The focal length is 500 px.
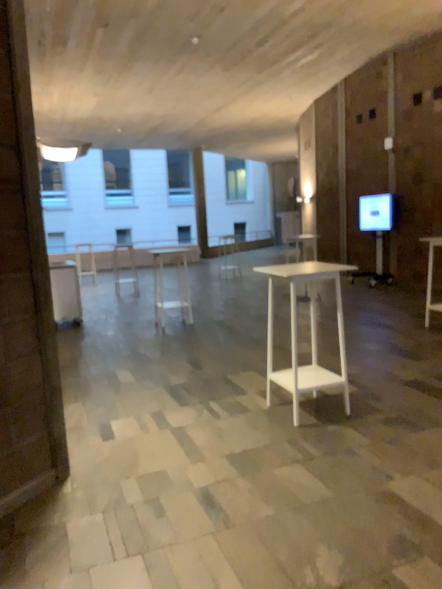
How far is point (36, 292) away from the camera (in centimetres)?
296

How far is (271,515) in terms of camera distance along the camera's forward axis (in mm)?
2639

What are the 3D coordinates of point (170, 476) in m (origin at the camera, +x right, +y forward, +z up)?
(-0.31, 3.11, -1.18)

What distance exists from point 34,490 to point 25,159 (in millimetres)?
1968

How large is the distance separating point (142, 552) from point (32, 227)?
1854mm

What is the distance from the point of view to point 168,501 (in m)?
2.83

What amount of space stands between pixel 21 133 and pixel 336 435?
2.88m

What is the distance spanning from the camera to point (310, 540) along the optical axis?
2.41 metres

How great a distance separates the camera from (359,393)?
4.32m

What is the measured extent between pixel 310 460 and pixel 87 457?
59.9 inches

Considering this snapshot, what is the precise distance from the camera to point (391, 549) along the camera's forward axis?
2.29 m

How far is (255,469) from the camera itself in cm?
314

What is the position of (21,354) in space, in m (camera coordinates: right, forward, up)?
(-1.18, 2.93, -0.39)

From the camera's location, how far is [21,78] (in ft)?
9.45

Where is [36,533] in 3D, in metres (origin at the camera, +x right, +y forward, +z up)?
(-0.97, 2.61, -1.30)

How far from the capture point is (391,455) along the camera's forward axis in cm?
321

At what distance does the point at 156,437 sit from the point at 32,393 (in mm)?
1060

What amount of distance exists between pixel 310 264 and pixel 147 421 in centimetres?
182
